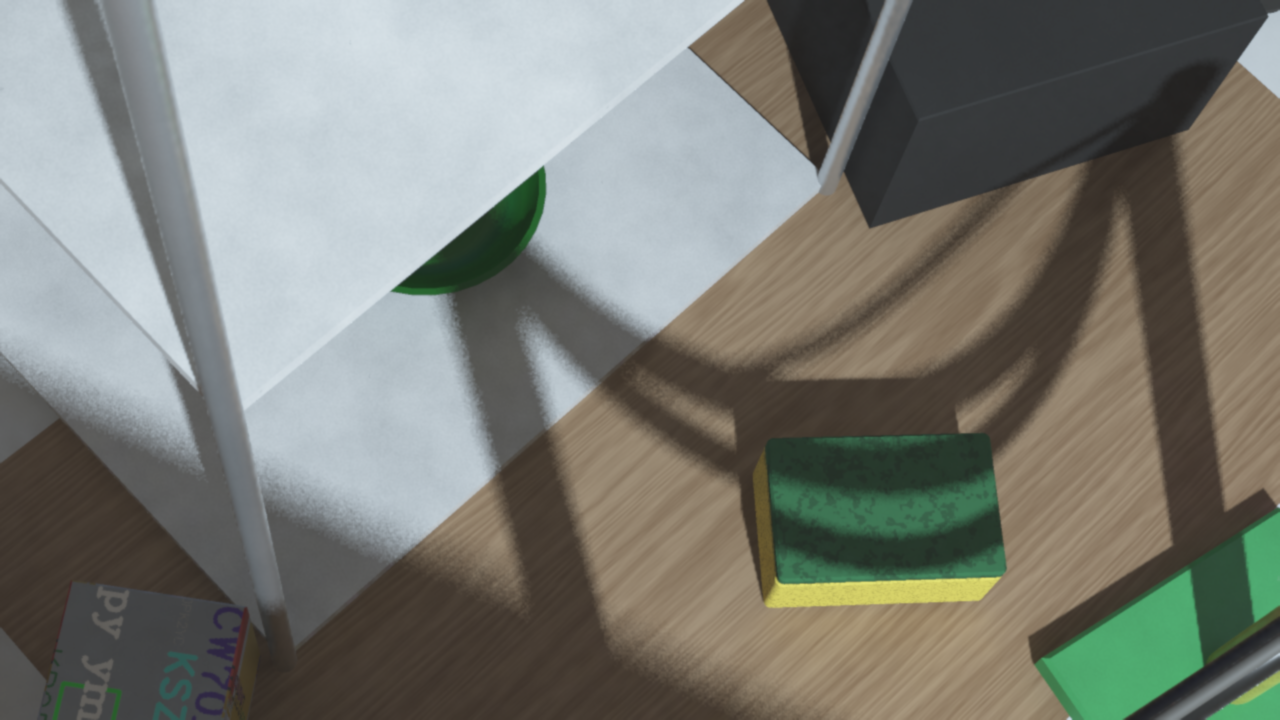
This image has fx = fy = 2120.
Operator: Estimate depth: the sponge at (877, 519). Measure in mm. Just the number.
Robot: 815
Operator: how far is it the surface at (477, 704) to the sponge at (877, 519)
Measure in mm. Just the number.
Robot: 169
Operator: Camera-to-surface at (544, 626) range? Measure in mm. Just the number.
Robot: 827
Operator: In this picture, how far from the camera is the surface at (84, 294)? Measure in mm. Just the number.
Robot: 854
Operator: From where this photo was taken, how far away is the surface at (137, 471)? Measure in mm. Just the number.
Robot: 828
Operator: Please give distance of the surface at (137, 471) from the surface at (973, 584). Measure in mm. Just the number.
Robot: 328
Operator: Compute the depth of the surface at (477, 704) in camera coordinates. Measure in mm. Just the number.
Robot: 813
